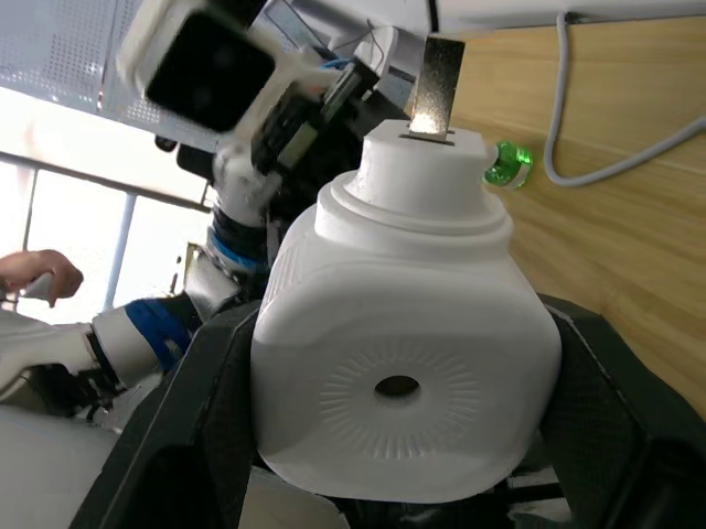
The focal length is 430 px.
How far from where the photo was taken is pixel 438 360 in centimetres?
7.7

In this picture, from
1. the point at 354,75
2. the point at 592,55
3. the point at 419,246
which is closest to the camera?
the point at 419,246

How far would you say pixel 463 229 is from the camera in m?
0.075

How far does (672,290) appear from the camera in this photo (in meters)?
0.271

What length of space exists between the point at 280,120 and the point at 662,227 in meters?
0.262

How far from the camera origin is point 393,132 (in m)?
0.083

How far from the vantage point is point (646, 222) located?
0.294 meters

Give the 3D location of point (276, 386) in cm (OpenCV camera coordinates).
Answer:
(-1.4, 2.2, 7.7)

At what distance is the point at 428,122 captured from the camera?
79 mm

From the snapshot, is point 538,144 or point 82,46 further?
point 82,46

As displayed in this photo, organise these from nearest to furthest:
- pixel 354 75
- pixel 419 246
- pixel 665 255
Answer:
pixel 419 246 → pixel 354 75 → pixel 665 255

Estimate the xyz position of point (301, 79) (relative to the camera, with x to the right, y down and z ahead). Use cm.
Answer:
(-2.1, -7.6, 17.7)

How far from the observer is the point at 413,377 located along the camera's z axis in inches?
3.10

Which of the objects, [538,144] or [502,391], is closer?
[502,391]

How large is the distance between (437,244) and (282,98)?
0.425 ft

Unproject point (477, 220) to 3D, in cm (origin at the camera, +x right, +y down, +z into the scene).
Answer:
(2.2, -0.8, 7.7)

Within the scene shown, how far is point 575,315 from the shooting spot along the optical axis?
8.2 centimetres

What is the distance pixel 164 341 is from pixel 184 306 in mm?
35

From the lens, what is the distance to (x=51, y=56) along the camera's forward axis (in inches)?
40.41

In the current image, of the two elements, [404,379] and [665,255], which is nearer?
[404,379]
